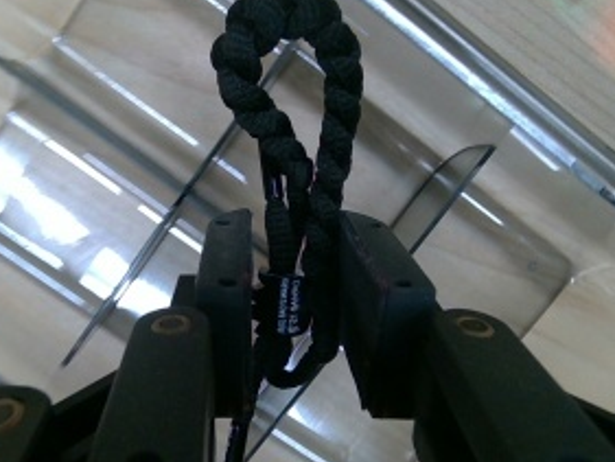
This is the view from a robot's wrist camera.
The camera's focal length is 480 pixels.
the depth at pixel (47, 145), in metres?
0.139
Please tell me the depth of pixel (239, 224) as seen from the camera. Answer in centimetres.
9.6
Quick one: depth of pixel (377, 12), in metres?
0.146
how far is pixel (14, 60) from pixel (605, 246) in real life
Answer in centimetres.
19.7
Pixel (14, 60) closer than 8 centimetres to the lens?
No.
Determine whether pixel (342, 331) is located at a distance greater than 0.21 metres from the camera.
No.
